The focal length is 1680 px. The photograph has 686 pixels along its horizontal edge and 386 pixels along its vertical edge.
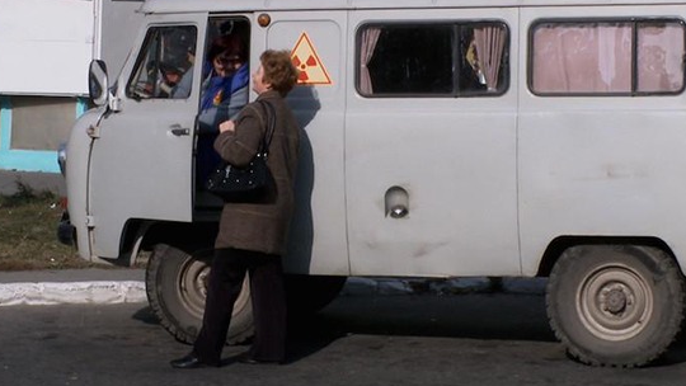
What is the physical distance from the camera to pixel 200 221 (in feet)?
33.0

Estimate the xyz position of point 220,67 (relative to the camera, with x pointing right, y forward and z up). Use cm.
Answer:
(-73, 1009, 75)

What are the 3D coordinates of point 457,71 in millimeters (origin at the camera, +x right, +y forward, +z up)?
(653, 9532, 689)

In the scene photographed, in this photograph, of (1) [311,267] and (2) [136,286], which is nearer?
(1) [311,267]

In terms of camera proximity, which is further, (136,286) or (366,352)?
(136,286)

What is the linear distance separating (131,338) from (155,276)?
0.56 metres

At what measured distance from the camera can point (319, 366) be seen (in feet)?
31.7

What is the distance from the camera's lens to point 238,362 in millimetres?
9769

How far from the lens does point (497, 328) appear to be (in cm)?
1113

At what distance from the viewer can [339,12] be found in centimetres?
977

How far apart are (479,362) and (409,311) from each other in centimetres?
212

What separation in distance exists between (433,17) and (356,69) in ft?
1.80

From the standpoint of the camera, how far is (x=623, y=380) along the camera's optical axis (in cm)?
917

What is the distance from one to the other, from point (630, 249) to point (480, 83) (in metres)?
1.26

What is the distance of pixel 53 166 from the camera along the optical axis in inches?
836

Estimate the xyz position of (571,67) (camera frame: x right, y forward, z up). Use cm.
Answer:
(127, 933, 70)

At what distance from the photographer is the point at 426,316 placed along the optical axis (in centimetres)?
1163

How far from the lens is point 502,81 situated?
9440 mm

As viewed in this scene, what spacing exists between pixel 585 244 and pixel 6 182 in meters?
11.5

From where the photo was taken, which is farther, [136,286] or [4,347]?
[136,286]

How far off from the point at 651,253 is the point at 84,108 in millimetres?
12713
